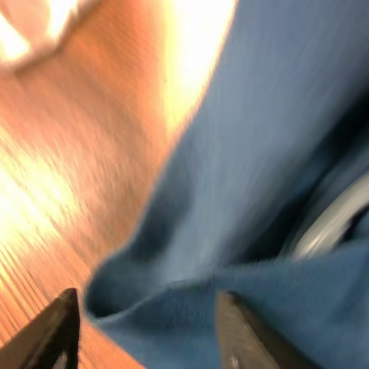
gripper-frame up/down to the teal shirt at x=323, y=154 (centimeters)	2.7 up
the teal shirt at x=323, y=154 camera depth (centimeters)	13.3
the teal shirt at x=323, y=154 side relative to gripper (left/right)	right
